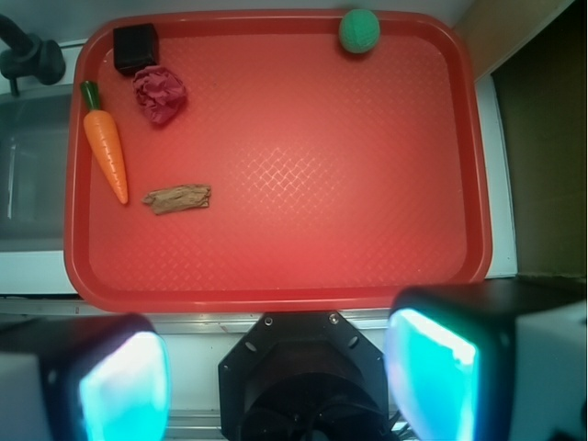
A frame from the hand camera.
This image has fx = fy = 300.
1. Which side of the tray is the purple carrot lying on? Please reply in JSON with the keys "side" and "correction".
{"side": "left", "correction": "The carrot is orange, not purple."}
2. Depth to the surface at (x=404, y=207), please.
around 11.3 in
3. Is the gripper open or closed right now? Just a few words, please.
It's open
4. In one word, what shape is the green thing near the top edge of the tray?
Round
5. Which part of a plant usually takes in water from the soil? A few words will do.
The roots
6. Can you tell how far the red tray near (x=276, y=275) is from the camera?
around 11.0 in
